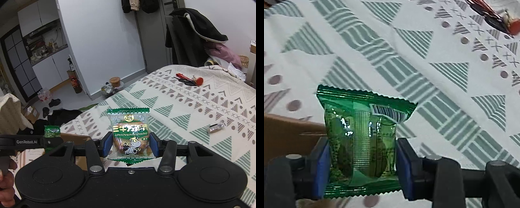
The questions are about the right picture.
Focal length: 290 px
The camera is separated from pixel 506,54 by 52.1 cm.
Measured from the camera, the dark green snack packet at 363,139 is 13.8 cm away.
Seen from the camera, the patterned bedspread at 406,33 lies at a depth of 47.1 cm.
The scene depth at pixel 269,142 is 23.4 cm.
For pixel 411,63 versus pixel 497,28, the deeper object is pixel 497,28.
The scene depth at pixel 339,25 is 43.8 cm.
